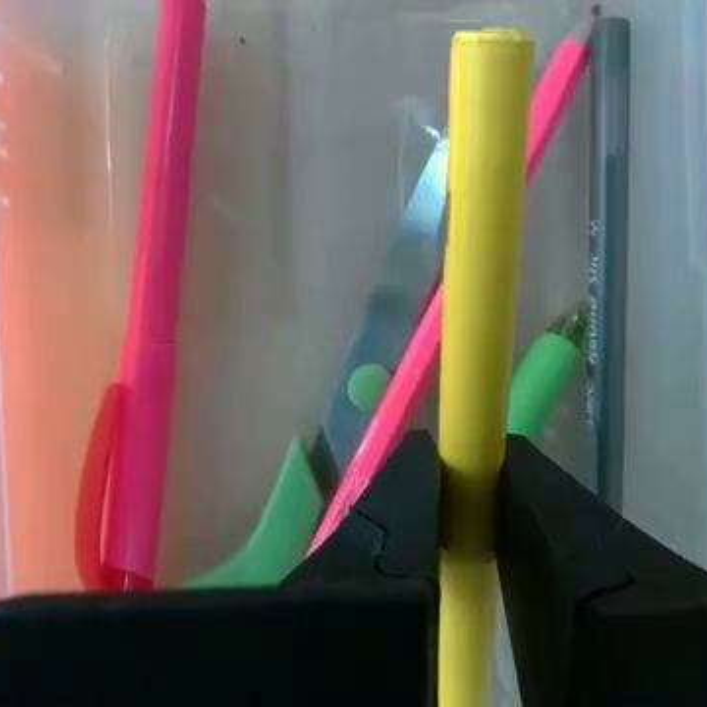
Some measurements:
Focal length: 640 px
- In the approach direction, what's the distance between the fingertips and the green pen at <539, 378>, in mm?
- about 30 mm
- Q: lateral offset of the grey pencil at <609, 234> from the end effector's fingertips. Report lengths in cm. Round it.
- right 3 cm
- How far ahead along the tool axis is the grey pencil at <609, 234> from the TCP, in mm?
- about 41 mm
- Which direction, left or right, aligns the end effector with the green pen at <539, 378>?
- right
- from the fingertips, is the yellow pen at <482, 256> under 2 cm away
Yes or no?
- no
